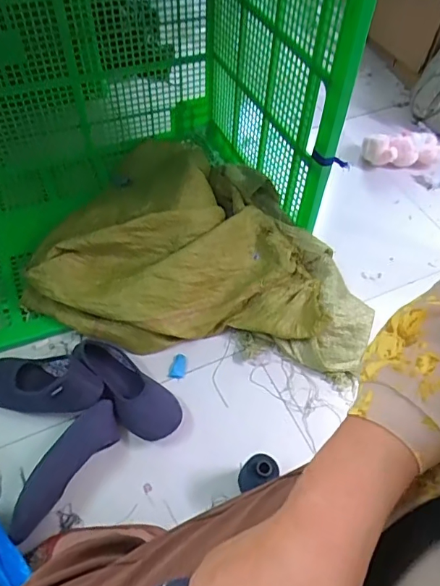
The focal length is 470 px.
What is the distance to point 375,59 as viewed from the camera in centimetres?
158.0

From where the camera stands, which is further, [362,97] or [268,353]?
[362,97]

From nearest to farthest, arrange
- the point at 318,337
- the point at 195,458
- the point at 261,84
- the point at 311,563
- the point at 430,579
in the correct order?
the point at 311,563 → the point at 430,579 → the point at 195,458 → the point at 318,337 → the point at 261,84

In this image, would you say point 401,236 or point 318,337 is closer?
point 318,337

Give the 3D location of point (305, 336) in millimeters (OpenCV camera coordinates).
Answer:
(171, 87, 936)

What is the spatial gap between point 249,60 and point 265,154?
21.7 cm

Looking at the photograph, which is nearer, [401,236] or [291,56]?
[291,56]

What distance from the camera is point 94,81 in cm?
116.3

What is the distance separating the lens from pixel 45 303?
37.22 inches

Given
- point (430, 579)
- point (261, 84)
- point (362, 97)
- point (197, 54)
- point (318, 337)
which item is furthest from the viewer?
point (362, 97)

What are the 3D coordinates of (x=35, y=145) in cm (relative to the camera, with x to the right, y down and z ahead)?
(-47.6, -38.1, 121.3)

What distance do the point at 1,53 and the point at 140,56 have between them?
312mm

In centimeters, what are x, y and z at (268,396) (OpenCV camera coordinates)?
(9.4, 20.4, 91.9)

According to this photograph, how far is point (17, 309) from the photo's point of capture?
986 mm

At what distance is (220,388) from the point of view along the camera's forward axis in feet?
3.015

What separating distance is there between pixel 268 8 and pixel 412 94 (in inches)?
32.55

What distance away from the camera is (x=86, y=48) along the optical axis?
1.096 metres

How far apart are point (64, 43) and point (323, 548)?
1.164 meters

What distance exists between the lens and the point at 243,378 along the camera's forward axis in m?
0.939

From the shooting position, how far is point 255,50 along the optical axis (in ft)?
3.459

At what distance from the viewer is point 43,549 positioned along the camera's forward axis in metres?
0.719

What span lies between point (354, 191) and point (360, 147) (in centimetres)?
27.6

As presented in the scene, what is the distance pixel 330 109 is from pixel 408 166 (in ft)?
1.963
